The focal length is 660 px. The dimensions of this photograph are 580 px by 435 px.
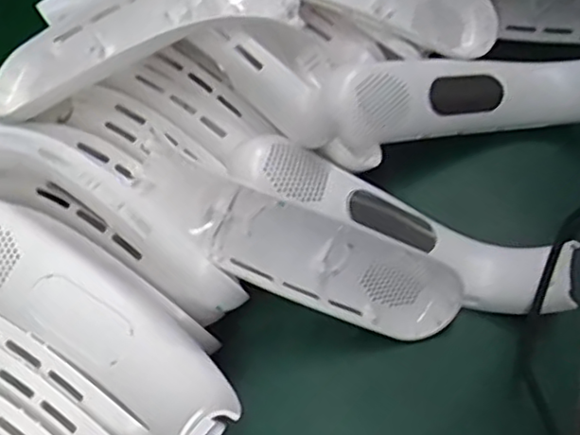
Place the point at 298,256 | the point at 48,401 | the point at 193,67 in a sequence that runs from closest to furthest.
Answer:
the point at 48,401 → the point at 298,256 → the point at 193,67

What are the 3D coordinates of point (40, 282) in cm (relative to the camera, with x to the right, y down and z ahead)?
(-12.6, 3.3, 33.1)

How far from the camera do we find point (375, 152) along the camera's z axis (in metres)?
0.416

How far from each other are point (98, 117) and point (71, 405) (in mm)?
183

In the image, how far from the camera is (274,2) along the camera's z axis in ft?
1.265

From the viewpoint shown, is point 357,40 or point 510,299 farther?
point 357,40

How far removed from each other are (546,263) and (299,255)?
14.4cm

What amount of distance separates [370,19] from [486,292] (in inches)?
7.33

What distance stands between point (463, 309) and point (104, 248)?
209mm

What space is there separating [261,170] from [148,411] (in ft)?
0.451

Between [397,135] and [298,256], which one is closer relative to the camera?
[298,256]

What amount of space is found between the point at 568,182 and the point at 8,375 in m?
0.410

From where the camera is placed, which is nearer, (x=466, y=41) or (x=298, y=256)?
(x=298, y=256)

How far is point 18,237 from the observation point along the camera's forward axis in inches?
13.24

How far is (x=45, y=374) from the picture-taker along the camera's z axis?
12.74 inches

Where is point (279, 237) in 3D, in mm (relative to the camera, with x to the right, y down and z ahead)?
(-6, 11, 358)

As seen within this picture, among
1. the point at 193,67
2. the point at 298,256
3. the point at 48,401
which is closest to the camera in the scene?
the point at 48,401

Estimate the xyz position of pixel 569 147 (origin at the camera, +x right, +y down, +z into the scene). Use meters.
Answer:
(0.197, -0.050, 0.470)

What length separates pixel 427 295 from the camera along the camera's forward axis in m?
0.381

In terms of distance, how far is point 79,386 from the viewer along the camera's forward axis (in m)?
0.320

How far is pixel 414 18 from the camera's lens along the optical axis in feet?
1.440

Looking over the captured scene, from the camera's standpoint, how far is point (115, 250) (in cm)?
35.7

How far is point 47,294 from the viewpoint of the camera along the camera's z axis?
330mm
